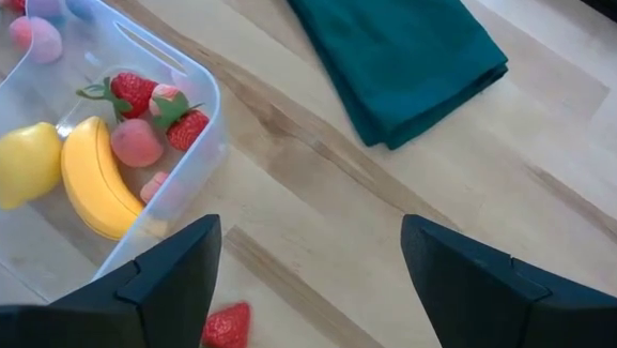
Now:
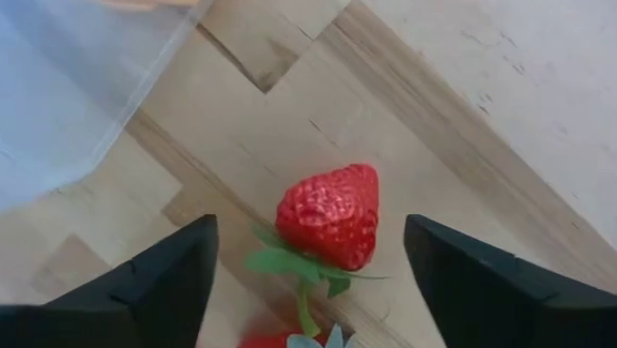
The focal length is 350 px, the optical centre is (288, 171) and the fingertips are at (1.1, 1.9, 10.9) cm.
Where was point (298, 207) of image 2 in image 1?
[207, 327]
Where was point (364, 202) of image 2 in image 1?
[236, 323]
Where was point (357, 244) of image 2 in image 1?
[233, 343]
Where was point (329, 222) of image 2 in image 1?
[219, 334]
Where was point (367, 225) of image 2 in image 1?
[237, 334]
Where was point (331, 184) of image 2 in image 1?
[222, 316]
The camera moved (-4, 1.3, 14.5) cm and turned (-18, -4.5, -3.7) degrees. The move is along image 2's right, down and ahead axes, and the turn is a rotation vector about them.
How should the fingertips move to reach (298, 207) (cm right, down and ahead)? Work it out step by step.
Match in image 1: (207, 327)
Lens distortion: small
Without the rotation = (207, 327) rotated by (18, 4.5, 3.7) degrees = (235, 203)
Parallax in x = 235 - 298 = -63 px
Pixels from centre = 235 - 288 = -53 px
Depth = (focal length * move right - pixels from centre * move ahead) / parallax = (350 * (-4) - (-53) * 14.5) / (-63) = (-1400 - (-768.5)) / (-63) = -631.5 / (-63) = 10.0 cm
Right of the camera = (x - centre x) * depth / focal length = (298 - 288) * 10.0 / 350 = 0.3 cm
Down from the camera = (y - centre y) * depth / focal length = (207 - 171) * 10.0 / 350 = 1.0 cm
From the fingertips = (right, down, depth) - fingertips = (0.3, 1.0, 10.0) - (1.1, 1.9, 10.9) = (-0.8, -0.9, -0.9) cm
Between the fingers? maybe
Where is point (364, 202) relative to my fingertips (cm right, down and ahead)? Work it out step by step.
Match in image 1: (236, 323)
Lens distortion: small
Without the rotation = (236, 323) rotated by (18, 4.5, 3.7) degrees = (261, 201)
Parallax in x = 261 - 364 = -103 px
Pixels from centre = 261 - 288 = -27 px
Depth = (focal length * move right - pixels from centre * move ahead) / parallax = (350 * (-4) - (-27) * 14.5) / (-103) = (-1400 - (-391.5)) / (-103) = -1008.5 / (-103) = 9.8 cm
Right of the camera = (x - centre x) * depth / focal length = (364 - 288) * 9.8 / 350 = 2.1 cm
Down from the camera = (y - centre y) * depth / focal length = (202 - 171) * 9.8 / 350 = 0.9 cm
From the fingertips = (right, down, depth) - fingertips = (2.1, 0.9, 9.8) - (1.1, 1.9, 10.9) = (1.0, -1.0, -1.1) cm
Between the fingers? maybe
